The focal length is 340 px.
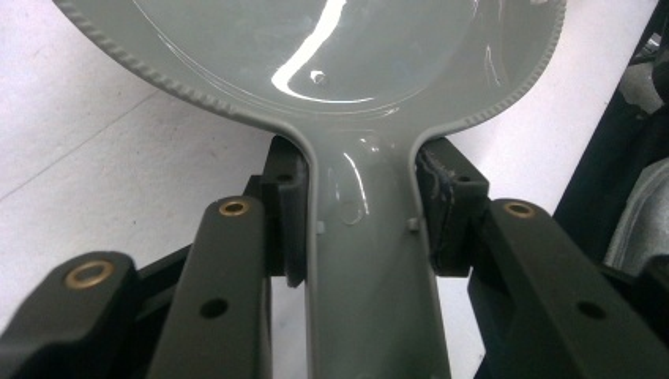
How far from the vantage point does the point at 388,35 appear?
0.410 ft

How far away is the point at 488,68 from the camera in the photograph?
12.7cm

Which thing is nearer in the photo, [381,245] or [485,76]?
[381,245]

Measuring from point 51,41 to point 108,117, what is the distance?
48 mm

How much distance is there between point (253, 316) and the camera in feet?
0.170

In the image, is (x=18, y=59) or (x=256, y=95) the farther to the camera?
(x=18, y=59)

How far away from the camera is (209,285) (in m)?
0.057

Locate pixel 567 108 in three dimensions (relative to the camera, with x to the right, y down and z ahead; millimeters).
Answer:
(152, -53, 222)

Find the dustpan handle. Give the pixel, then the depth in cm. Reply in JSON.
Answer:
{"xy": [366, 237], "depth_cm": 8.9}

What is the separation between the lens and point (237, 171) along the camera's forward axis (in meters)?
0.159

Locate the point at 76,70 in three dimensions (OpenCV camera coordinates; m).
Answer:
(-0.120, -0.055, 0.158)

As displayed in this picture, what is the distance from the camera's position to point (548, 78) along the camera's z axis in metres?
0.227

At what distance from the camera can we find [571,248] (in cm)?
6.6

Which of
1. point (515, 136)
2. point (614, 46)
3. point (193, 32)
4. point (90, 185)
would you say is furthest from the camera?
point (614, 46)

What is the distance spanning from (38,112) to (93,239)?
0.208ft

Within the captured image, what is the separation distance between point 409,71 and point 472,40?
1.35 inches

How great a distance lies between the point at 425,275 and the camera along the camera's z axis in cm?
8.5

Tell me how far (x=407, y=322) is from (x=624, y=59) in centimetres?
29.3
